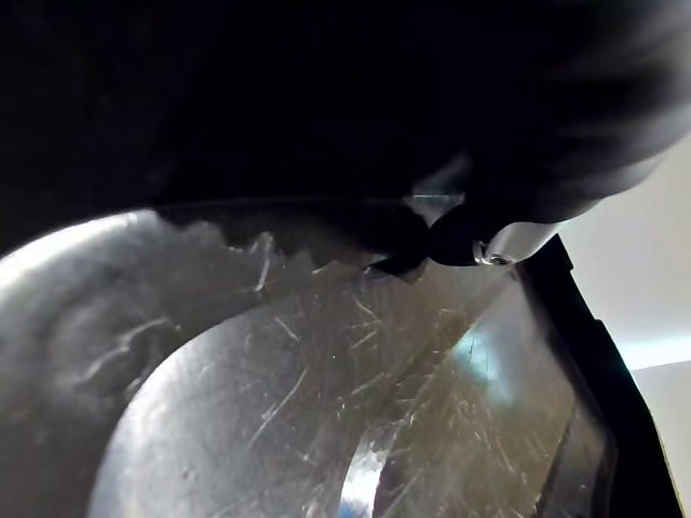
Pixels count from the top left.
Q1. Point (515,233) or point (424,273), farther from camera?
A1. point (424,273)

Q2. Give me the range from the camera to point (77,202). Give it in mm.
A2. 70

Q3. I'd like the distance from the camera to point (510,330). Give it in mm.
A3. 152

Q4. Which one is more in the foreground, point (145,302) or point (294,235)?
A4. point (145,302)

